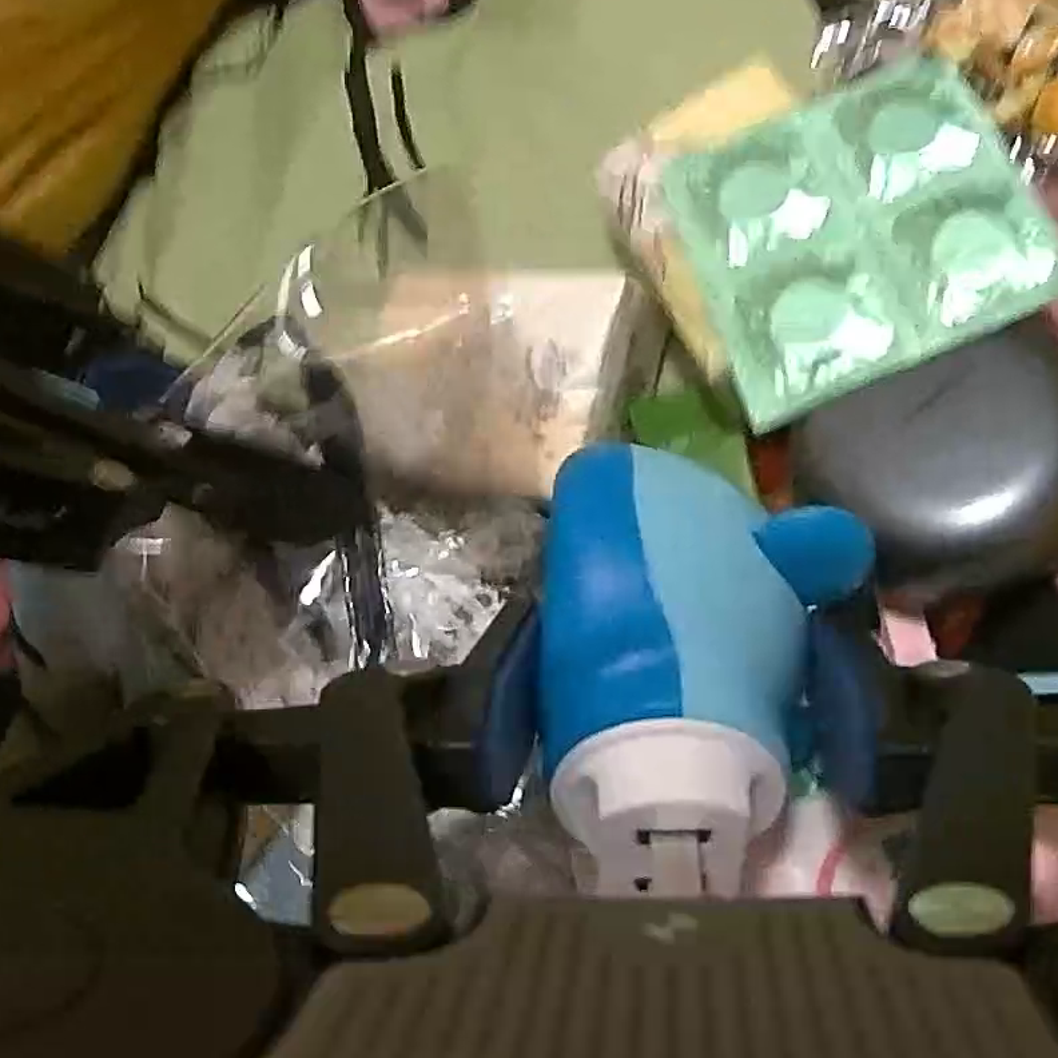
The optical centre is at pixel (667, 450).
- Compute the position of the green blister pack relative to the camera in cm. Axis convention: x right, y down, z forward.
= (3.8, -3.1, 19.8)
